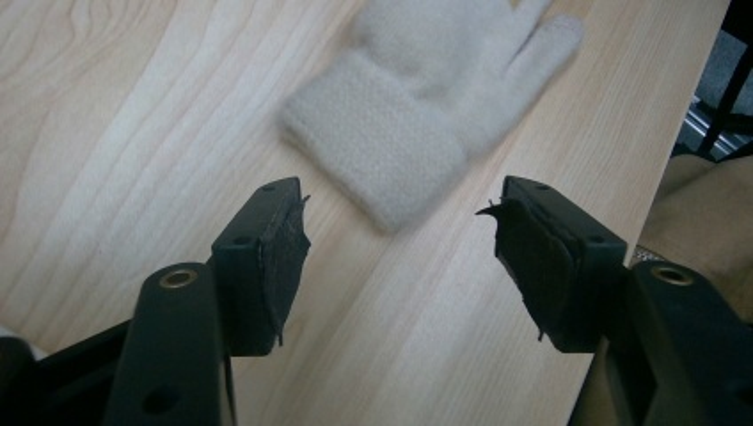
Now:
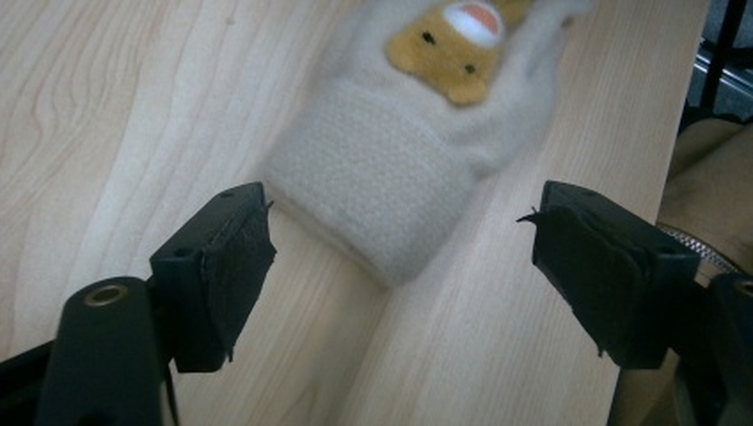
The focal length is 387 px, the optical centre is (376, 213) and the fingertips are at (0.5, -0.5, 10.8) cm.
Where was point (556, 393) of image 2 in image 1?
[533, 364]
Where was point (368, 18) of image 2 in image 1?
[396, 3]
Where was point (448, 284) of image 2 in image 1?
[444, 246]
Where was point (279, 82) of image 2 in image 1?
[312, 32]
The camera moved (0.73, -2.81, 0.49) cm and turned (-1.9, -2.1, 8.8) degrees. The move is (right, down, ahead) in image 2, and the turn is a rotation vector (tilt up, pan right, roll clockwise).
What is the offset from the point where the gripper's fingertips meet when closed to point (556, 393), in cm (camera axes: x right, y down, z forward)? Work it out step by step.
In image 1: (533, 364)
Lens distortion: small
Without the rotation = (533, 364) rotated by (1.9, 2.1, -8.8) degrees = (568, 325)
Disparity in y = 325 - 393 = -68 px
Pixels from centre = 325 - 213 = 112 px
Depth = (focal length * move down - pixels from centre * move ahead) / disparity = (387 * (-2.81) - 112 * 0.49) / (-68) = (-1087.47 - 54.88) / (-68) = -1142.35 / (-68) = 16.8 cm
Right of the camera = (x - centre x) * depth / focal length = (556 - 376) * 16.8 / 387 = 7.8 cm
Down from the camera = (y - centre y) * depth / focal length = (393 - 213) * 16.8 / 387 = 7.8 cm
From the fingertips = (right, down, depth) - fingertips = (7.8, 7.8, 16.8) - (0.5, -0.5, 10.8) = (7.3, 8.3, 6.0) cm
Would the fingertips close on that exact spot? no
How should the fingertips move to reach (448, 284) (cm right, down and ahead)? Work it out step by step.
In image 1: (444, 246)
Lens distortion: small
Without the rotation = (444, 246) rotated by (1.9, 2.1, -8.8) degrees = (462, 221)
Disparity in y = 221 - 284 = -63 px
Pixels from centre = 221 - 213 = 8 px
Depth = (focal length * move down - pixels from centre * move ahead) / disparity = (387 * (-2.81) - 8 * 0.49) / (-63) = (-1087.47 - 3.92) / (-63) = -1091.39 / (-63) = 17.3 cm
Right of the camera = (x - centre x) * depth / focal length = (448 - 376) * 17.3 / 387 = 3.2 cm
Down from the camera = (y - centre y) * depth / focal length = (284 - 213) * 17.3 / 387 = 3.2 cm
From the fingertips = (right, down, depth) - fingertips = (3.2, 3.2, 17.3) - (0.5, -0.5, 10.8) = (2.7, 3.7, 6.5) cm
Would the fingertips close on that exact spot? no
